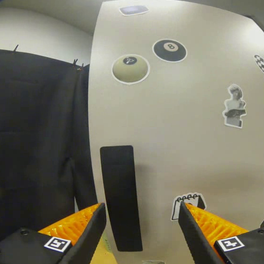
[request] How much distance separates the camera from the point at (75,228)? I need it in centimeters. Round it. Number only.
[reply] 9
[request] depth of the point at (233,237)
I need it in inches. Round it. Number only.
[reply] 2
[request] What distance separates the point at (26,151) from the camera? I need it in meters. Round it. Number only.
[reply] 0.70
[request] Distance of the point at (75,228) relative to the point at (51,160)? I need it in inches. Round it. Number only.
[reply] 32
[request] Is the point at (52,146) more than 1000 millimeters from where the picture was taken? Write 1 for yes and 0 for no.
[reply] 0
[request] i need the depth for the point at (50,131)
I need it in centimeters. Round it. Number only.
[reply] 81
